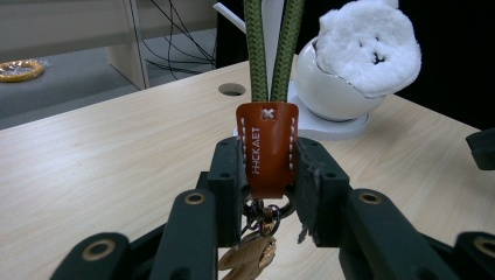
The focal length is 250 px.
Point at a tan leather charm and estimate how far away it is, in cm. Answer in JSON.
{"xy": [266, 119], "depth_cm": 8.4}
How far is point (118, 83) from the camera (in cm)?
169.3
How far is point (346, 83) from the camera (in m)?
0.309
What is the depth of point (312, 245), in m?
0.232
